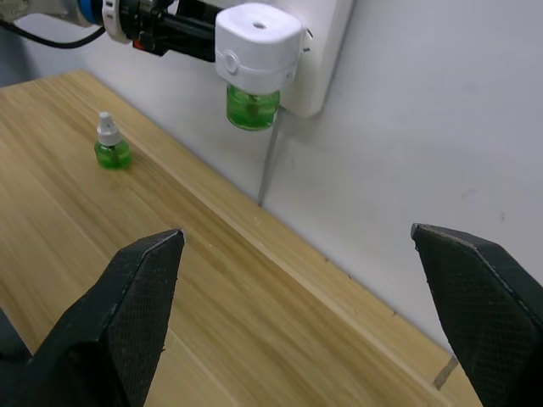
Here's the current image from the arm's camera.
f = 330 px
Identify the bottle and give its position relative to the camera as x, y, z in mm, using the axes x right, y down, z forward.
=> [-213, -71, 446]
